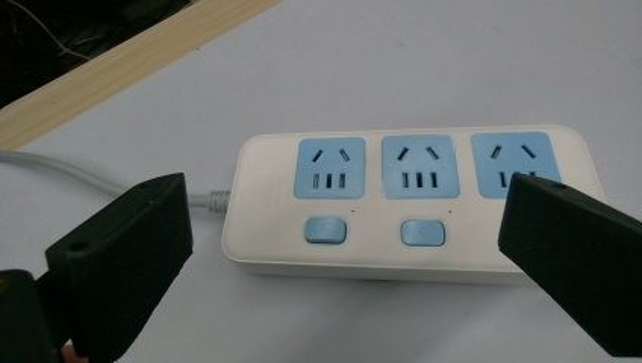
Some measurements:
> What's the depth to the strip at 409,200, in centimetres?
14.7 cm.
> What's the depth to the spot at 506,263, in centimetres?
12.9 cm.
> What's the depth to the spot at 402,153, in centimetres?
15.9 cm.
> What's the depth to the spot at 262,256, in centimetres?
14.7 cm.
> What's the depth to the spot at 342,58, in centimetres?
23.6 cm.
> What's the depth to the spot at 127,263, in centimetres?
6.8 cm.
